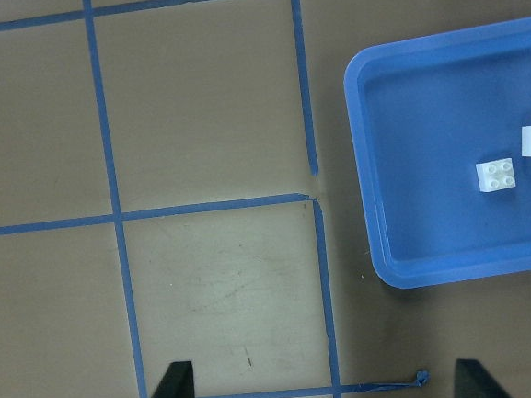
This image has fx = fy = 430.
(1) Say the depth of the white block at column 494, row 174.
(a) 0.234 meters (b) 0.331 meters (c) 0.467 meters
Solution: c
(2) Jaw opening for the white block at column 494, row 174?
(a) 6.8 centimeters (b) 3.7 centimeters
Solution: b
